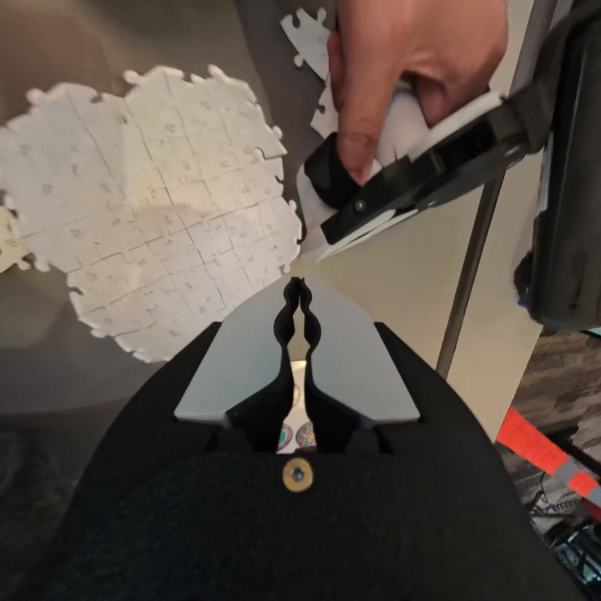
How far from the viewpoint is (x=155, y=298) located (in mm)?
149

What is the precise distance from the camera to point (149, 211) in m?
0.145

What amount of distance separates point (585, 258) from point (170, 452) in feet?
0.504

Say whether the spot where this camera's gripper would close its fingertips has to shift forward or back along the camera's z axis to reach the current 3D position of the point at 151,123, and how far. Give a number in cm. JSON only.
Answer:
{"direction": "back", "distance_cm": 2.3}

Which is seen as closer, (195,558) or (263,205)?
(195,558)

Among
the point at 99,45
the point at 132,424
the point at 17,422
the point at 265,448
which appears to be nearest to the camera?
the point at 132,424

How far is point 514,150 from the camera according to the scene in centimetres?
10.4

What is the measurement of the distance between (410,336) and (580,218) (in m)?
0.213

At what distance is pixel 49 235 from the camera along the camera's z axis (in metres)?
0.110

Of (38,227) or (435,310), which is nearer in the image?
(38,227)

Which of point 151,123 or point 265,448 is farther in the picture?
point 265,448

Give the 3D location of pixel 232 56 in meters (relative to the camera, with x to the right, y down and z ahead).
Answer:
(-0.043, -0.154, 0.159)

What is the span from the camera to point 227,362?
7.8 centimetres

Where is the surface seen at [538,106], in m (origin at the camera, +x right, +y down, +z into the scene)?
(0.087, -0.070, 0.092)

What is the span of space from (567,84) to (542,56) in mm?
19

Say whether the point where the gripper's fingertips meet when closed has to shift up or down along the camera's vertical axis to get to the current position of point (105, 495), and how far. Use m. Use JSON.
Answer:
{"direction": "down", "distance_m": 0.048}

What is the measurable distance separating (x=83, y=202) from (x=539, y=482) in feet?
12.151

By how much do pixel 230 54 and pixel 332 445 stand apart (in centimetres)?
36.6

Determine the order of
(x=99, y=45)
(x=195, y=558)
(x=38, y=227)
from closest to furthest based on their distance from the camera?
(x=195, y=558), (x=38, y=227), (x=99, y=45)

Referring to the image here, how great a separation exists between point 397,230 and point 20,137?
0.243 m

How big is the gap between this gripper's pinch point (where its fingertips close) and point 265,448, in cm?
22.2

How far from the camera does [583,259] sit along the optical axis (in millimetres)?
98

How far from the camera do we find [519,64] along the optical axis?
214mm

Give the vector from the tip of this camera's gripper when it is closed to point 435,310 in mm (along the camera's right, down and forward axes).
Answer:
(157, 22, 148)

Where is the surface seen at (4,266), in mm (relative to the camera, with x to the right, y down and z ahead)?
(-190, -22, 162)

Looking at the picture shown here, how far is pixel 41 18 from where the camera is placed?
0.132 meters

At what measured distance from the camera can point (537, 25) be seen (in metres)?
0.207
